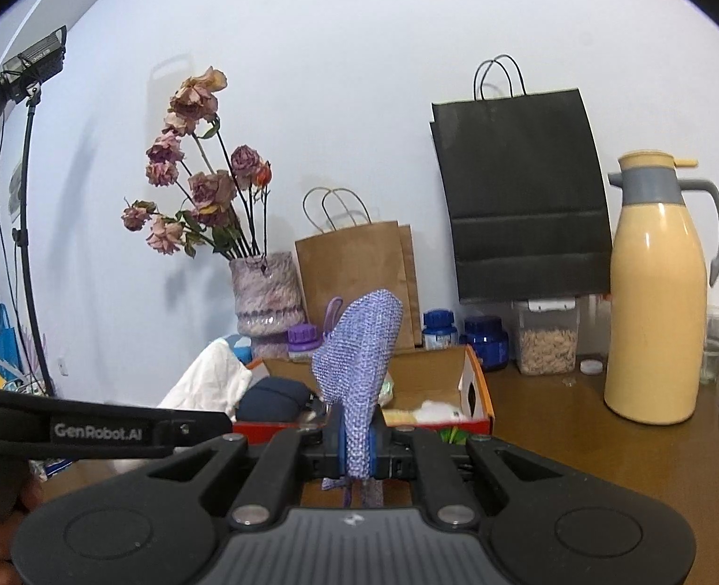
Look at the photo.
What's the range from the camera to point (242, 366)?
A) 30.5 centimetres B) 20.6 centimetres
-> B
In terms of distance to the camera, which is greater: point (315, 39) or point (224, 185)?
A) point (224, 185) B) point (315, 39)
-> B
Depth reading at point (436, 209)?
A) 110.6 centimetres B) 61.6 centimetres C) 19.1 centimetres D) 34.3 centimetres
-> B
Please report the distance between the lens and point (316, 62).
A) 31.3 centimetres B) 63.2 centimetres C) 15.5 centimetres D) 127.7 centimetres
-> B
how far is it point (316, 62) to point (224, 185)
A) 23.7 centimetres B) 36.4 centimetres C) 55.9 centimetres
-> B
How far is point (310, 59) from me, looking through this camera?
A) 21.2 centimetres B) 36.7 centimetres C) 63.4 centimetres
-> C
Give me the range from the camera to point (483, 336).
A) 106.6 centimetres B) 55.2 centimetres
-> B
